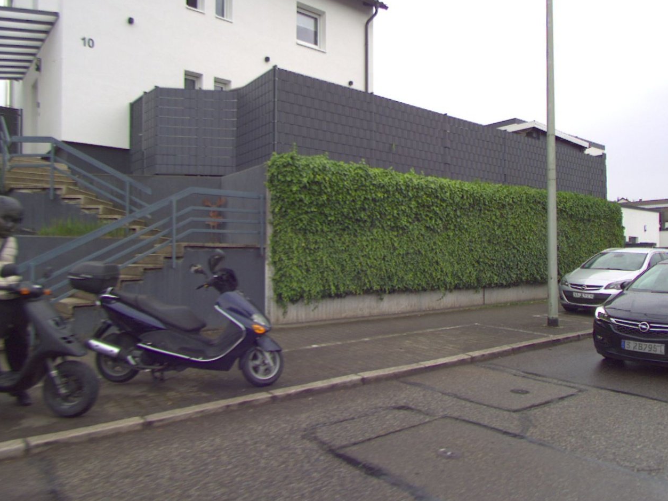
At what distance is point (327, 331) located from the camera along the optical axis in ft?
28.9

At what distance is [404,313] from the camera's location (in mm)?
11315

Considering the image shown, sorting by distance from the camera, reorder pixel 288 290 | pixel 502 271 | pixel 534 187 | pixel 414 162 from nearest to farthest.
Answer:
pixel 288 290
pixel 414 162
pixel 502 271
pixel 534 187

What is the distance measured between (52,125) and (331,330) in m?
8.60

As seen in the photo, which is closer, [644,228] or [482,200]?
[482,200]

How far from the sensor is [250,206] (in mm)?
10207

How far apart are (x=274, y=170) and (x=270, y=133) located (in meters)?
1.10

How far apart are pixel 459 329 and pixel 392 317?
6.01ft

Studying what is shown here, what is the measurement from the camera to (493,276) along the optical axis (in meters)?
13.1

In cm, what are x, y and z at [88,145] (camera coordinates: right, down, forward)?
(-562, -232, 1243)

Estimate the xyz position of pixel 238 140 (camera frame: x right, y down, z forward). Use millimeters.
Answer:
(-2035, -2261, 11415)

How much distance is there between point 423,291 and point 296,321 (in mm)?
3569

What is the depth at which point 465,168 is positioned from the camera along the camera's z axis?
1355 centimetres

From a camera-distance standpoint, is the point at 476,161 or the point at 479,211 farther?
the point at 476,161

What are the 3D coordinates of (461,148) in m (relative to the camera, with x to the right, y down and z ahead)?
(3.35, -2.57, 13.69)

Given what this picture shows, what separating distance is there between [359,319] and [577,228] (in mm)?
8916

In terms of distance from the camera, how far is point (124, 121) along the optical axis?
12817 millimetres

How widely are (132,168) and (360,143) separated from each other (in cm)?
547

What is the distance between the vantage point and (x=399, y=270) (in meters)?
11.1

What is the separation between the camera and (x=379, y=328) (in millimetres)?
9217

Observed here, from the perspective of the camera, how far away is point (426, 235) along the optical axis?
11582mm

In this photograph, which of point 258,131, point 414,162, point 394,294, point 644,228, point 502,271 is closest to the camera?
point 258,131
